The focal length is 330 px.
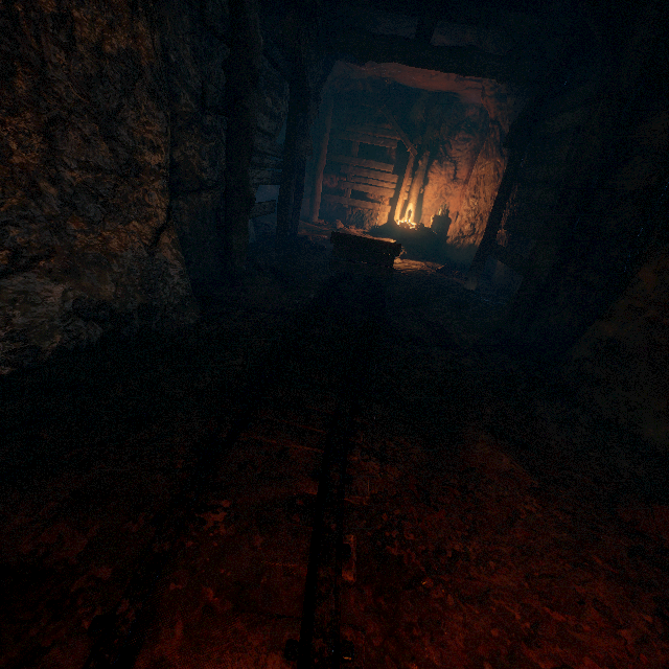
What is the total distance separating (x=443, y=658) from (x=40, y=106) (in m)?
3.90

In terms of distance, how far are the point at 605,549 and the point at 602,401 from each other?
1.60 meters

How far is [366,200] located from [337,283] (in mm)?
8188

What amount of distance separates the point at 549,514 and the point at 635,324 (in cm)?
208

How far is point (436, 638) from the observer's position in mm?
1432

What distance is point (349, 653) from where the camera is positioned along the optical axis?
1230 millimetres

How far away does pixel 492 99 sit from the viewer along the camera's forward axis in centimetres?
824

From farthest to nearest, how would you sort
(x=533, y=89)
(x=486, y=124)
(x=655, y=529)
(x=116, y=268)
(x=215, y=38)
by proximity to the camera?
(x=486, y=124), (x=533, y=89), (x=215, y=38), (x=116, y=268), (x=655, y=529)

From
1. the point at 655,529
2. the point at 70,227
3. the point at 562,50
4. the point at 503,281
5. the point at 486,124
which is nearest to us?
the point at 655,529

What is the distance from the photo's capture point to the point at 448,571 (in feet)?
5.61

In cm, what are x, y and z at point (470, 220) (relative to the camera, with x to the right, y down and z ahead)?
(383, -321, 939)

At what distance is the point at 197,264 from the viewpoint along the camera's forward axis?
15.3ft

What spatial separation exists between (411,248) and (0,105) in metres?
9.36

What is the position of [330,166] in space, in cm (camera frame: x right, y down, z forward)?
(-14, -620, 1236)

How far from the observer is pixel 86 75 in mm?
2484

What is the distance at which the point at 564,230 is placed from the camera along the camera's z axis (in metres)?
4.06

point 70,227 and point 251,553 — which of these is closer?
point 251,553

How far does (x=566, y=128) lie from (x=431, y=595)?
19.7ft

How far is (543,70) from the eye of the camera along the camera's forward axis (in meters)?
5.50

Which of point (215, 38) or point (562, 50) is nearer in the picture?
point (215, 38)

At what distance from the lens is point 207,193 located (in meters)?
4.45

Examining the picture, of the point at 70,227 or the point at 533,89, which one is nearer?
the point at 70,227

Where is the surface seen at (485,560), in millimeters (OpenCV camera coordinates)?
(793, 1189, 1757)
